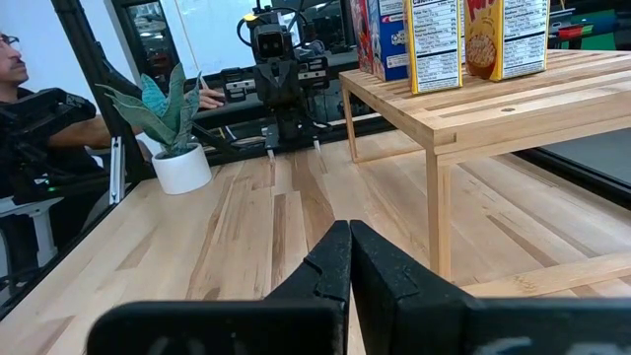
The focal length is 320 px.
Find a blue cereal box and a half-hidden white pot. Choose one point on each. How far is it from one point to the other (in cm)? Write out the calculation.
Blue cereal box: at (390, 59), depth: about 38.1 cm
Half-hidden white pot: at (182, 172), depth: about 60.9 cm
Offset across the image: about 37.2 cm
Depth offset = 60.9 - 38.1 = 22.8 cm
Straight-line distance = sqrt(offset across the image^2 + depth offset^2) = sqrt(37.2^2 + 22.8^2) = 43.6 cm
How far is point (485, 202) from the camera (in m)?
0.422
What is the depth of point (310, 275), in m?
0.067
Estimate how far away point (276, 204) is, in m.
0.516
